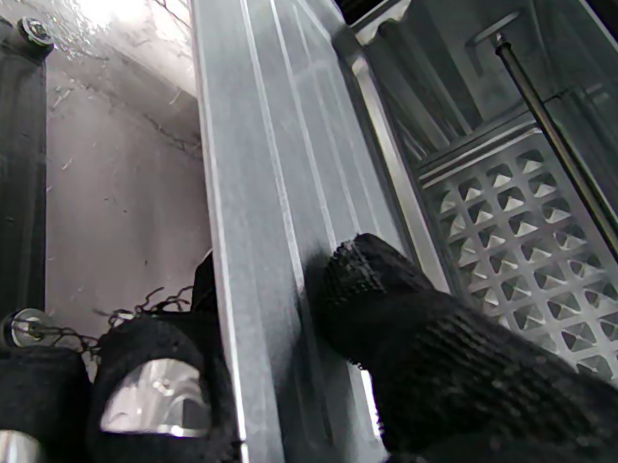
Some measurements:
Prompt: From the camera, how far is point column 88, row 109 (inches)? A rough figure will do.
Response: 8 inches

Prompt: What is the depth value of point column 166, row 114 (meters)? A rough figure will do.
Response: 0.24 meters

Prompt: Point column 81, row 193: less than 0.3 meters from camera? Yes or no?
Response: yes

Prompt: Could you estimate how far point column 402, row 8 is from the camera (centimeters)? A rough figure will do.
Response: 25 centimeters

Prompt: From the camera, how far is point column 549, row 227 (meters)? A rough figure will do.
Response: 0.33 meters

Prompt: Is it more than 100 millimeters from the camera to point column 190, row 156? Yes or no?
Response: yes

